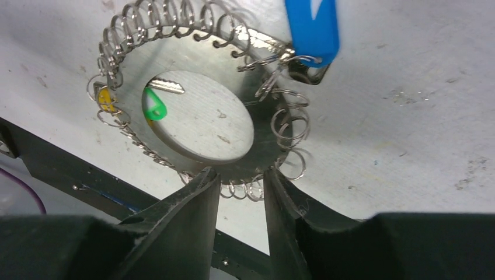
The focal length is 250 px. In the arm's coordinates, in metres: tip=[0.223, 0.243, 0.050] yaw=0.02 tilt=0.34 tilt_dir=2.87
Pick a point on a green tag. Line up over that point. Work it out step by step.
Green tag: at (154, 108)
Going straight down, the gripper lands at: (259, 129)
Offset right in the image ≈ -0.084 m
Offset up in the image ≈ -0.003 m
Image right, in the arm's axes = (cos(yaw), sin(yaw)) = (cos(0.02), sin(0.02)) = (1.000, 0.020)
Image up, in the arm's axes = (-sin(yaw), cos(yaw)) = (-0.020, 1.000)
Move = offset right × image right + offset up × image up = -0.084 × (1.000, 0.020) + (-0.003) × (-0.020, 1.000) = (-0.084, -0.005) m
Goal = tip + move = (0.223, 0.243) + (-0.084, -0.005) = (0.139, 0.238) m
Distance to move = √((-0.084)² + (-0.005)²) = 0.084 m
Lined up already (within 0.02 m)? 0.084 ≥ 0.02, so no
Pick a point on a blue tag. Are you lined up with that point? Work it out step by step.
Blue tag: at (313, 27)
Going straight down, the gripper lands at: (259, 129)
Offset right in the image ≈ 0.024 m
Offset up in the image ≈ 0.073 m
Image right, in the arm's axes = (cos(yaw), sin(yaw)) = (cos(0.02), sin(0.02)) = (1.000, 0.020)
Image up, in the arm's axes = (-sin(yaw), cos(yaw)) = (-0.020, 1.000)
Move = offset right × image right + offset up × image up = 0.024 × (1.000, 0.020) + 0.073 × (-0.020, 1.000) = (0.023, 0.073) m
Goal = tip + move = (0.223, 0.243) + (0.023, 0.073) = (0.246, 0.316) m
Distance to move = √(0.023² + 0.073²) = 0.077 m
Lined up (within 0.02 m)? 0.077 ≥ 0.02, so no
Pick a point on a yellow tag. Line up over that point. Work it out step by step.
Yellow tag: at (104, 97)
Going straight down, the gripper lands at: (259, 129)
Offset right in the image ≈ -0.129 m
Offset up in the image ≈ -0.001 m
Image right, in the arm's axes = (cos(yaw), sin(yaw)) = (cos(0.02), sin(0.02)) = (1.000, 0.020)
Image up, in the arm's axes = (-sin(yaw), cos(yaw)) = (-0.020, 1.000)
Move = offset right × image right + offset up × image up = -0.129 × (1.000, 0.020) + (-0.001) × (-0.020, 1.000) = (-0.129, -0.004) m
Goal = tip + move = (0.223, 0.243) + (-0.129, -0.004) = (0.094, 0.239) m
Distance to move = √((-0.129)² + (-0.004)²) = 0.129 m
Lined up already (within 0.02 m)? 0.129 ≥ 0.02, so no
